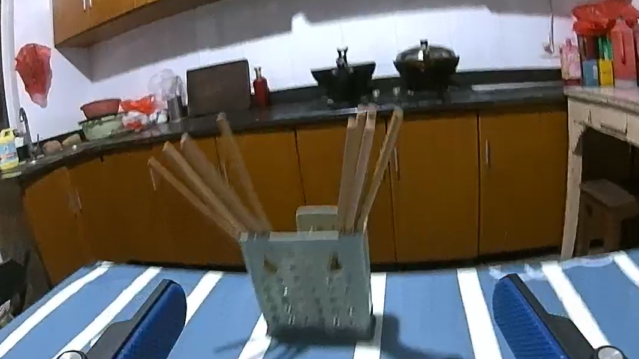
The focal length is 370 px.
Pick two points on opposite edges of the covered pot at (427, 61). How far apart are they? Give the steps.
Physical size ≈ 28.0 cm
Opposite edges: (395, 58), (452, 77)
Size in pixels = √((452 − 395)² + (77 − 58)²) = 60 px
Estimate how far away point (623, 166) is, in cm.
130.9
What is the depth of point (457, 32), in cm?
185.0
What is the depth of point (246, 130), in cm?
157.8
